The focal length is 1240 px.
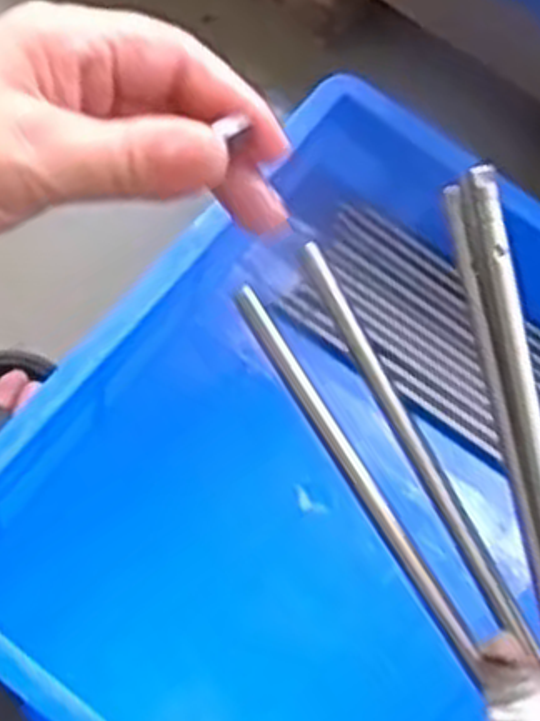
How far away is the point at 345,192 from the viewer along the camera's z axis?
2.744 feet

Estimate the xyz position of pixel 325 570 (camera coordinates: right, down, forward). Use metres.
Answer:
(0.033, 0.127, 0.789)

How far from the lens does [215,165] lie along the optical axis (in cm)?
34.4

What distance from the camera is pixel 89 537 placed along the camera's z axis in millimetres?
776

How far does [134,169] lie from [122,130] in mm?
13

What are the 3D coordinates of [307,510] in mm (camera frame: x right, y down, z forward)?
(23, 92, 801)

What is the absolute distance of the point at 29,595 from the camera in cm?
75.4

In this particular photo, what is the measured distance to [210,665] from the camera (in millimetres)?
754

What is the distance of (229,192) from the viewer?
0.379m

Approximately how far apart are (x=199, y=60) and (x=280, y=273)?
1.623ft

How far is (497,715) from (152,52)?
0.208 m

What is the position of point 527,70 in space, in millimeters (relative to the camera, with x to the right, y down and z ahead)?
(204, -229, 973)

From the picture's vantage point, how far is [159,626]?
0.758 m

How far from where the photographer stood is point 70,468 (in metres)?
0.790

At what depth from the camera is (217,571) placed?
2.556 ft

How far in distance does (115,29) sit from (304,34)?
0.726m

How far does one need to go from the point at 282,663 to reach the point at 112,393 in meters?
0.195
